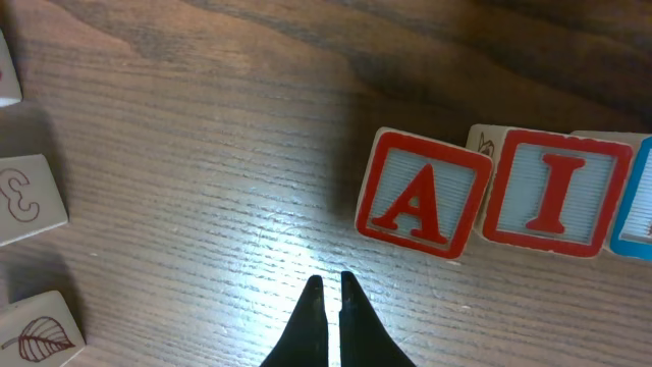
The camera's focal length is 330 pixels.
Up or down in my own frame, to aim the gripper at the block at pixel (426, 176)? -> up
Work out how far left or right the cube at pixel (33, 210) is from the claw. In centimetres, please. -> left: 11.0
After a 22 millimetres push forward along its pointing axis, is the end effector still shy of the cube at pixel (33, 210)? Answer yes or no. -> Yes.
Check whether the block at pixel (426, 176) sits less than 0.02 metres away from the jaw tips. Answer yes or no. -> No.
